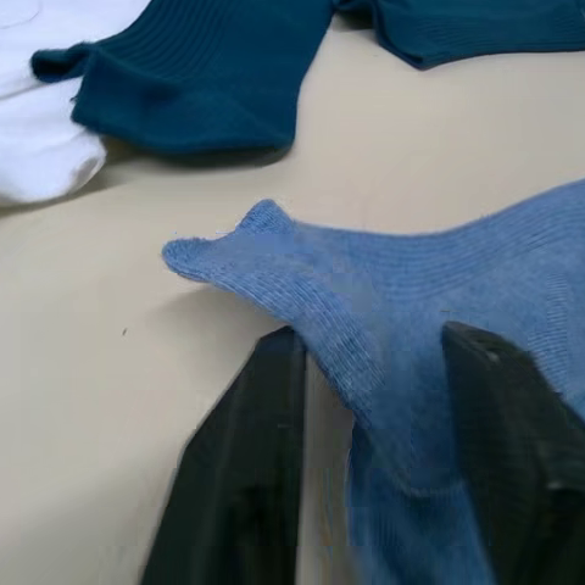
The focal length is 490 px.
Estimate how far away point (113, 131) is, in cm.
15.5
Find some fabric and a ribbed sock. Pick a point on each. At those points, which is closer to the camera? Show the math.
Fabric: pixel (204, 76), depth ≈ 19.6 cm
Ribbed sock: pixel (428, 33), depth ≈ 25.9 cm
Comparison: 19.6 < 25.9
Closer to the camera: fabric
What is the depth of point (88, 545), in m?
0.096
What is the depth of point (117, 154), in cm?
16.9
